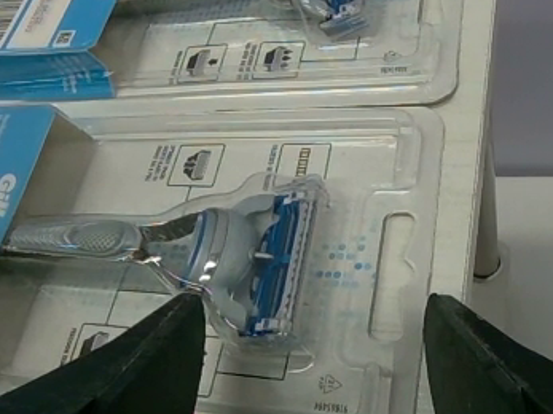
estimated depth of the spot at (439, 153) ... 17.1cm
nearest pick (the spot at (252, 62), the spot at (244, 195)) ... the spot at (244, 195)
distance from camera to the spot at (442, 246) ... 15.8cm
